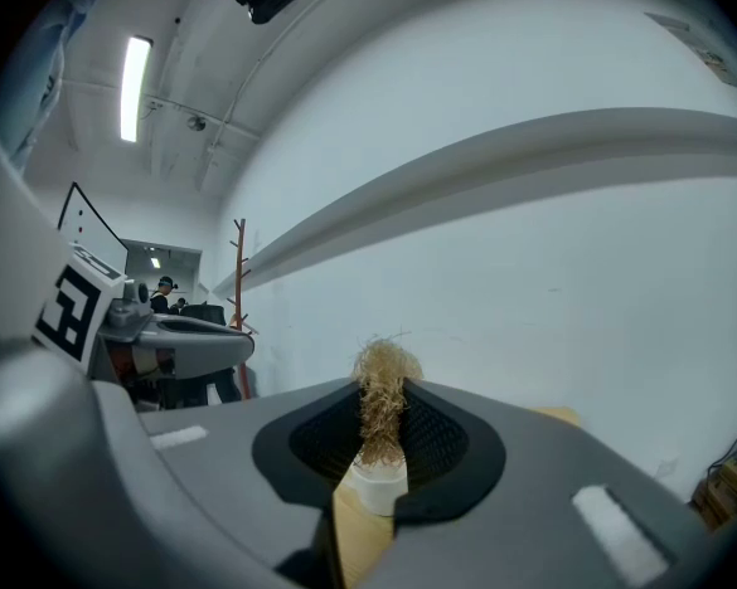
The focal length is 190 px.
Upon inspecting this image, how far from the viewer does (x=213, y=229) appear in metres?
2.57

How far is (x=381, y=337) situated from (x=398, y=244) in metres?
0.36

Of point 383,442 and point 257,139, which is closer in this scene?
point 383,442

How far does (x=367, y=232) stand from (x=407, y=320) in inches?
15.78

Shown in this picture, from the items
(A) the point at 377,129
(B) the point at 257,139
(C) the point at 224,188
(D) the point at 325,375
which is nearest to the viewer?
(A) the point at 377,129

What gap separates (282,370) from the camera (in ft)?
3.98

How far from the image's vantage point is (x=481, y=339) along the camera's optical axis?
0.50m

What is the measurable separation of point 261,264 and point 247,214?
472mm

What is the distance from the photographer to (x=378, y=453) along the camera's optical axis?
0.09 metres

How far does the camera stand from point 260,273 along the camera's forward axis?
148.5 cm

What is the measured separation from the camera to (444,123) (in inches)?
15.96

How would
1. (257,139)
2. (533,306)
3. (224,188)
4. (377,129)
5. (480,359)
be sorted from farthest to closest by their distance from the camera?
(224,188) > (257,139) > (377,129) > (480,359) > (533,306)

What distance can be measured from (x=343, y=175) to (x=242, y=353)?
2.330ft

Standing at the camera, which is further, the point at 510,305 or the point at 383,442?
the point at 510,305

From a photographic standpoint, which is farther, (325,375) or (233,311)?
(233,311)

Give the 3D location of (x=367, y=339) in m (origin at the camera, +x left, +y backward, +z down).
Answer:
(0.006, -0.764, 0.182)

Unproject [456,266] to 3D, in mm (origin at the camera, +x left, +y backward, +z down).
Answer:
(-274, -549, -87)

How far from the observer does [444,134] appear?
40.7 centimetres

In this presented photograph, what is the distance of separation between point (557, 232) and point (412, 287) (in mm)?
480

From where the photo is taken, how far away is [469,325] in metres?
0.52

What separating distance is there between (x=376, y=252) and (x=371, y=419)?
2.277 feet

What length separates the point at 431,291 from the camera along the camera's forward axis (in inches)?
23.69

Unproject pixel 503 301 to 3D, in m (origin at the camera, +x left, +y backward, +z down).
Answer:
(-0.379, -0.463, 0.023)
